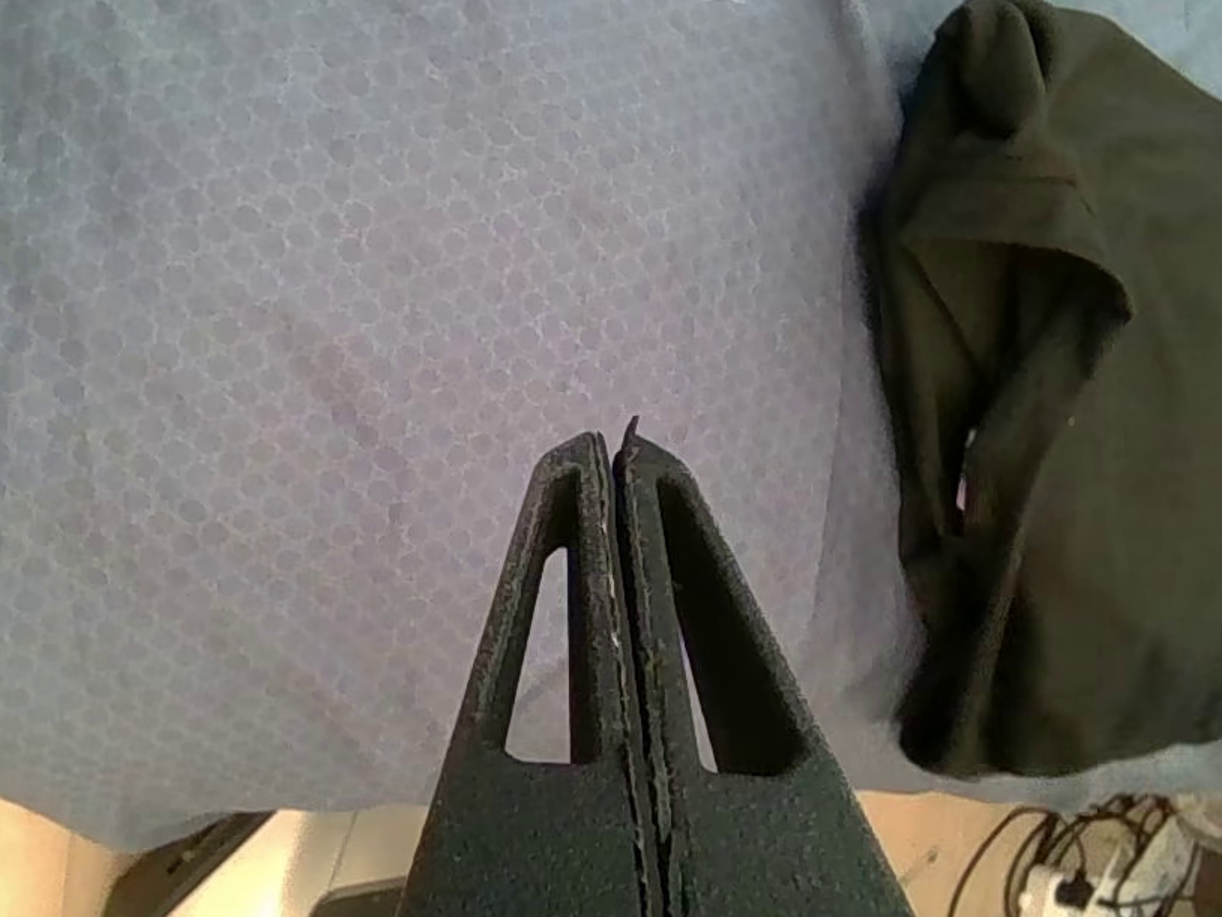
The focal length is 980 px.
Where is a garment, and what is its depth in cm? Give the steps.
Pixel: (1182, 399)
Endpoints: (1161, 59), (1161, 749)
Size in the image = 749 - 59 = 690 px
Actual size ≈ 24.9 cm
Distance = focal length × actual size / size in the image = 980 × 24.9 / 690 = 35.4 cm
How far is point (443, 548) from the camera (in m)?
0.27
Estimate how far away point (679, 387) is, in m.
0.28
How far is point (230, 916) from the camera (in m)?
0.57
